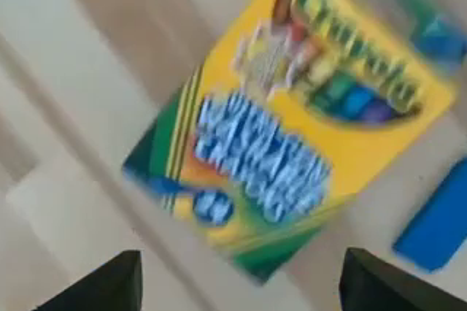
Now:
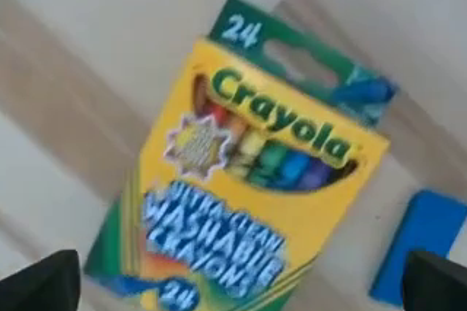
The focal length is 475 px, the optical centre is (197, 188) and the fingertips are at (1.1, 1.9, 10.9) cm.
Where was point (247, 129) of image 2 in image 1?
[319, 54]
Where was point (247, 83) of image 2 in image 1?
[330, 7]
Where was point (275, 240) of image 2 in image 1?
[319, 171]
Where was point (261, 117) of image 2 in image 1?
[338, 45]
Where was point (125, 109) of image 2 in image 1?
[195, 16]
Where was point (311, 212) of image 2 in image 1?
[361, 151]
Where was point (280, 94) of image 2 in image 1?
[360, 25]
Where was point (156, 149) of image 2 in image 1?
[225, 55]
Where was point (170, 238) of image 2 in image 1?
[217, 149]
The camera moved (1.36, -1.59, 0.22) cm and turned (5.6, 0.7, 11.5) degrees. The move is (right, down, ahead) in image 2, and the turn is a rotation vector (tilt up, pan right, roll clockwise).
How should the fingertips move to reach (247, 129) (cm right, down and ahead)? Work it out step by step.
In image 1: (319, 54)
Lens distortion: small
Corrected for the turn = (319, 54) rotated by (-5.6, -0.7, -11.5) degrees = (286, 83)
Shift in y = 83 - 129 = -46 px
Pixels from centre = 83 - 188 = -105 px
Depth = (focal length · move down - pixels from centre · move ahead) / shift = (475 · (-1.59) - (-105) · 0.22) / (-46) = (-755.25 - (-23.1)) / (-46) = -732.15 / (-46) = 15.9 cm
Right of the camera = (x - centre x) · depth / focal length = (247 - 197) · 15.9 / 475 = 1.7 cm
Down from the camera = (y - centre y) · depth / focal length = (129 - 188) · 15.9 / 475 = -2.0 cm
Offset = (right, down, depth) - fingertips = (1.7, -2.0, 15.9) - (1.1, 1.9, 10.9) = (0.6, -3.9, 5.0) cm
Between the fingers? no
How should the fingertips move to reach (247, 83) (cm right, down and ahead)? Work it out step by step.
In image 1: (330, 7)
Lens distortion: small
Corrected for the turn = (330, 7) rotated by (-5.6, -0.7, -11.5) degrees = (287, 37)
Shift in y = 37 - 83 = -46 px
Pixels from centre = 37 - 188 = -151 px
Depth = (focal length · move down - pixels from centre · move ahead) / shift = (475 · (-1.59) - (-151) · 0.22) / (-46) = (-755.25 - (-33.22)) / (-46) = -722.03 / (-46) = 15.7 cm
Right of the camera = (x - centre x) · depth / focal length = (247 - 197) · 15.7 / 475 = 1.7 cm
Down from the camera = (y - centre y) · depth / focal length = (83 - 188) · 15.7 / 475 = -3.5 cm
Offset = (right, down, depth) - fingertips = (1.7, -3.5, 15.7) - (1.1, 1.9, 10.9) = (0.6, -5.4, 4.8) cm
Between the fingers? no
